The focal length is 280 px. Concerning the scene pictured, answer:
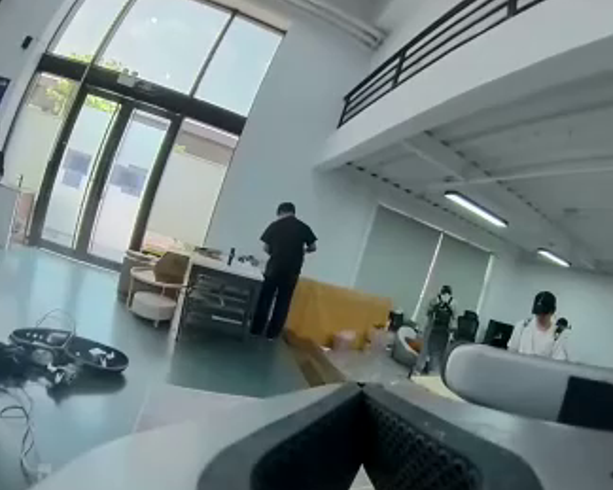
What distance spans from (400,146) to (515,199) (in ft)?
5.12

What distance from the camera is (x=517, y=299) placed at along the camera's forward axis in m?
4.85

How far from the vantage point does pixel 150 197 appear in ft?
12.18

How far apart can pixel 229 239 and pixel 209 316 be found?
1.31m

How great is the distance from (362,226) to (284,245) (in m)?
1.59

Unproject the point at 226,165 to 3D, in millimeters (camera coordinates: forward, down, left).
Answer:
(3956, -1110, 1142)

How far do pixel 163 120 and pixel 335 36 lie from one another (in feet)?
9.28

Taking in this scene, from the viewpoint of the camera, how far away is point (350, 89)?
4005 mm

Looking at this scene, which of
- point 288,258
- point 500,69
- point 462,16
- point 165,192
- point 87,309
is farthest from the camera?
point 165,192

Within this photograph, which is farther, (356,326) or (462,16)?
(356,326)

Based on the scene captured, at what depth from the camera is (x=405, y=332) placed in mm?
4503

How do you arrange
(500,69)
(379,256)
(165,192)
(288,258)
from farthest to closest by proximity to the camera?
1. (379,256)
2. (165,192)
3. (288,258)
4. (500,69)

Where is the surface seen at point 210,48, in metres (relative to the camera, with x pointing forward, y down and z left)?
(3.656, -2.817, 1.453)

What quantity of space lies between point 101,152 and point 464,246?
6.02 metres

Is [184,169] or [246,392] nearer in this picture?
[246,392]

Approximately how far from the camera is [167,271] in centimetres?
302.0

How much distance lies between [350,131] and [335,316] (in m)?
2.62

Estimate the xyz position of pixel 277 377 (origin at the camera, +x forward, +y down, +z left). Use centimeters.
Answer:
(234.3, 113.4, 27.2)

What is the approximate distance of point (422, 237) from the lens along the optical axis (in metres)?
4.62

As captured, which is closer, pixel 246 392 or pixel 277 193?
pixel 246 392

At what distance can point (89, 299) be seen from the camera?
8.317 ft

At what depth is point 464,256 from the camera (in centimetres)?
483.8

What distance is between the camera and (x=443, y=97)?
1.61 meters
